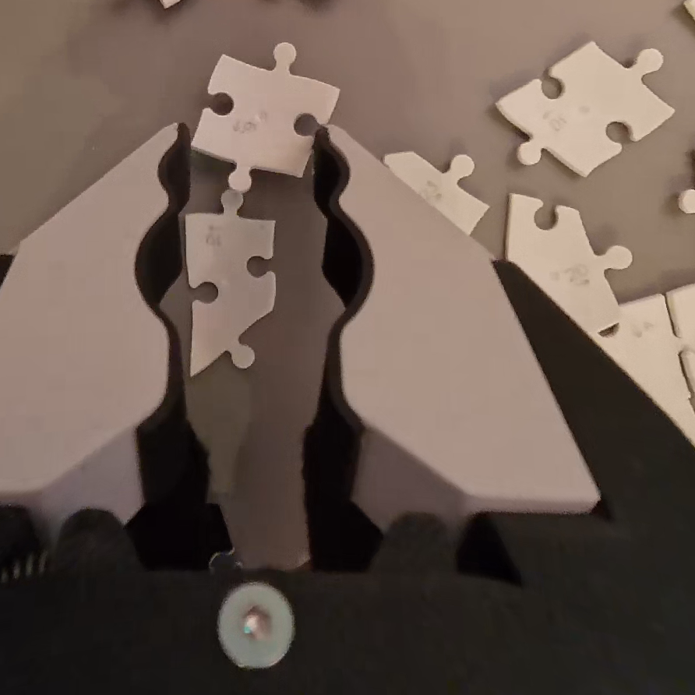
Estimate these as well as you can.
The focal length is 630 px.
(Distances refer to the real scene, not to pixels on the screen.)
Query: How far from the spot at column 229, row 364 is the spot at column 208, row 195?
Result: Approx. 4.4 cm
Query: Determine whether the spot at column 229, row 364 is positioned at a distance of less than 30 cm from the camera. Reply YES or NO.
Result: YES
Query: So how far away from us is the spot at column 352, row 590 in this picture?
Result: Approx. 5.9 cm
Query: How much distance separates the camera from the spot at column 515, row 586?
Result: Approx. 6.6 cm
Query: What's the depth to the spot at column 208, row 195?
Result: Approx. 15.7 cm
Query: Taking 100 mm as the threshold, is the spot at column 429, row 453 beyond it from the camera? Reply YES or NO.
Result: NO
